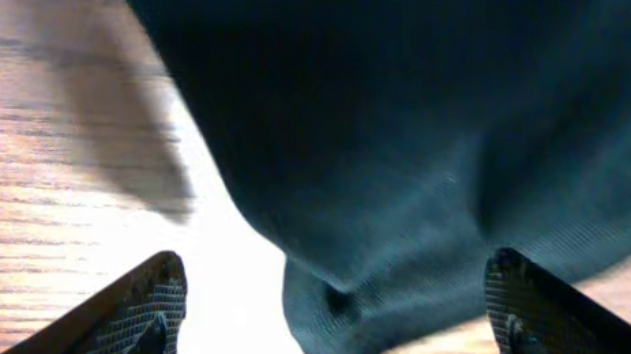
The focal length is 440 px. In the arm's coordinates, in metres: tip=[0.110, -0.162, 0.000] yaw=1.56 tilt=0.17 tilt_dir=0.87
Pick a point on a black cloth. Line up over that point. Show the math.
Black cloth: pixel (462, 45)
Going straight down, the gripper lands at: (330, 253)
Error right in the picture ≈ 0.025 m
Error up in the picture ≈ 0.046 m
Picture right, in the arm's axes = (cos(yaw), sin(yaw)) = (cos(1.56), sin(1.56)) = (0.011, 1.000)
Picture up, in the arm's axes = (-sin(yaw), cos(yaw)) = (-1.000, 0.011)
Move = error right × picture right + error up × picture up = 0.025 × (0.011, 1.000) + 0.046 × (-1.000, 0.011) = (-0.046, 0.026) m
Target = tip + move = (0.110, -0.162) + (-0.046, 0.026) = (0.064, -0.136) m
Distance to move = √((-0.046)² + 0.026²) = 0.053 m
Lined up already (within 0.02 m)? 0.053 ≥ 0.02, so no
